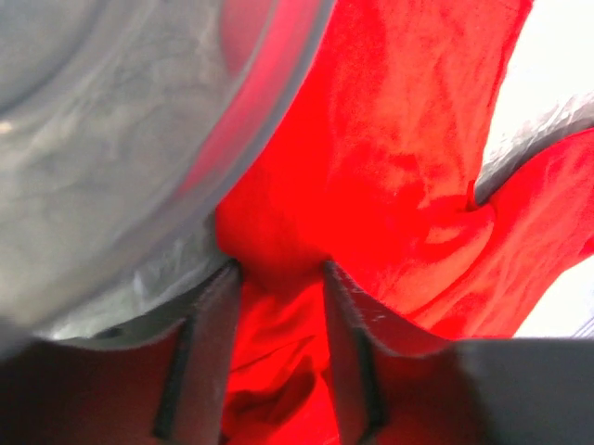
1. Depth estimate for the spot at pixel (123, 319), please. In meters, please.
0.133
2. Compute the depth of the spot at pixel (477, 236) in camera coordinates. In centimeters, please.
21.9
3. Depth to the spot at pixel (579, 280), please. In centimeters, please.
47.1
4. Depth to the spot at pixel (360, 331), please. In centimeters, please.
7.8
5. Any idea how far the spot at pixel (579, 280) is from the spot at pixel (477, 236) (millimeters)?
370
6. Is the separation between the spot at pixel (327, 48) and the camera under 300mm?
yes
